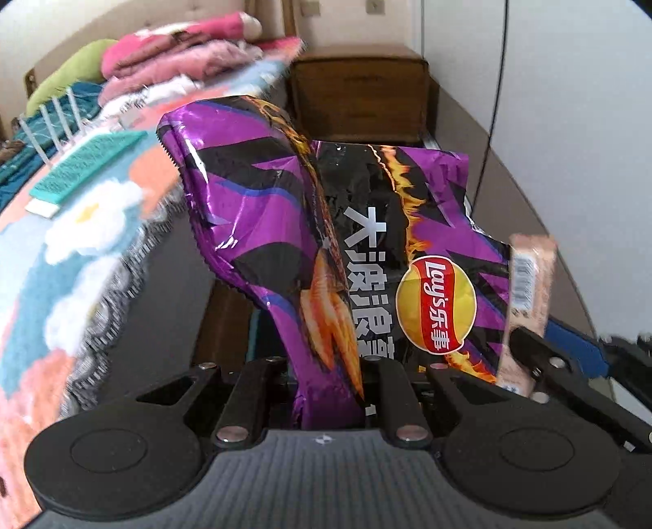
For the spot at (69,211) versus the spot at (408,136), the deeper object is the spot at (408,136).
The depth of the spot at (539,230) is 0.41 m.
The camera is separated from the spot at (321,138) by 1.06 m.
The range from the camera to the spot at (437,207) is 0.18 m.
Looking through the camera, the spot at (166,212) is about 0.32 m away.
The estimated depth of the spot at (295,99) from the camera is 0.94 m.
